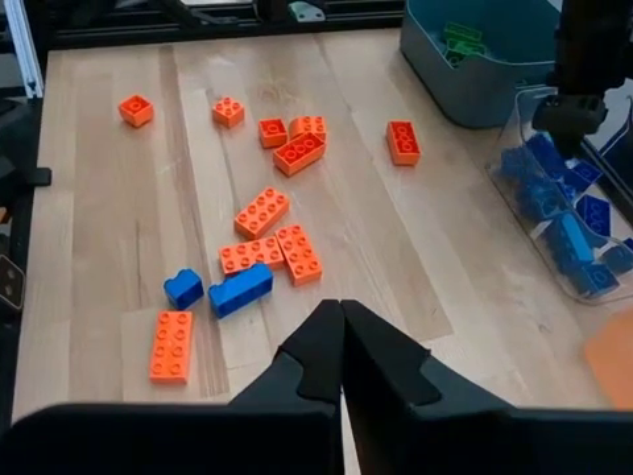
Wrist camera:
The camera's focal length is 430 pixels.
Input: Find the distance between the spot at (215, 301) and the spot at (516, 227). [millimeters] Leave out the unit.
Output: 376
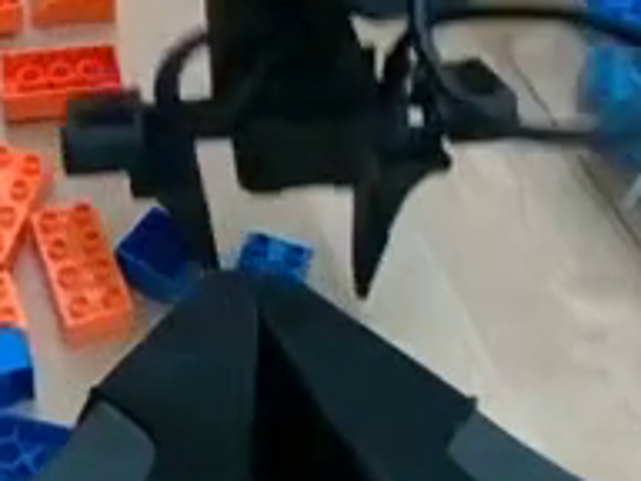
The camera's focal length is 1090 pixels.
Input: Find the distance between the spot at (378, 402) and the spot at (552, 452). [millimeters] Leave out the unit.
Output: 437
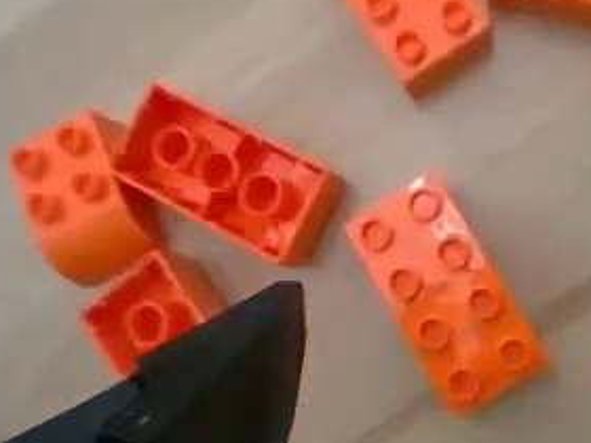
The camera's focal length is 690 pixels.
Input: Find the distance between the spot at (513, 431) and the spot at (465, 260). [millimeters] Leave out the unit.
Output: 59
